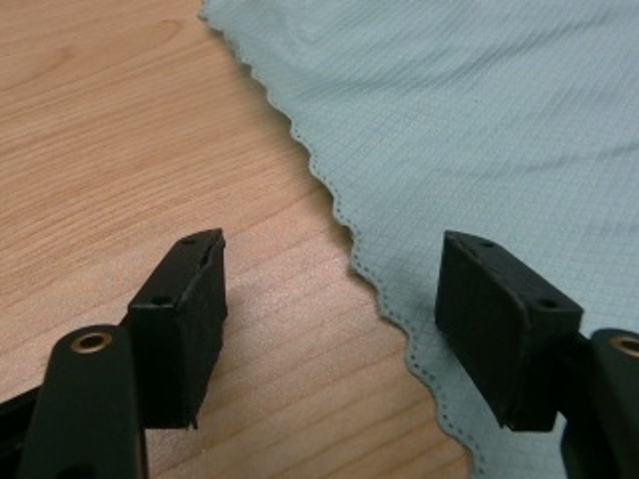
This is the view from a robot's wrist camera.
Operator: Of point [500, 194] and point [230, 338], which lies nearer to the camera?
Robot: point [230, 338]
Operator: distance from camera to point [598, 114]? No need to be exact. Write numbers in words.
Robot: fifteen centimetres
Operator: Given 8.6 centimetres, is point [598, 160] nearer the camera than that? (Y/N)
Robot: N
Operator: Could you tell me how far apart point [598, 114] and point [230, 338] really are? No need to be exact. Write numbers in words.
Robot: fourteen centimetres
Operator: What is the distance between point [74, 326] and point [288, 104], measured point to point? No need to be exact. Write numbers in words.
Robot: nine centimetres
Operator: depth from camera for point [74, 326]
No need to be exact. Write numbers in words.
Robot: ten centimetres
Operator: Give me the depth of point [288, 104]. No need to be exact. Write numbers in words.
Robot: fifteen centimetres
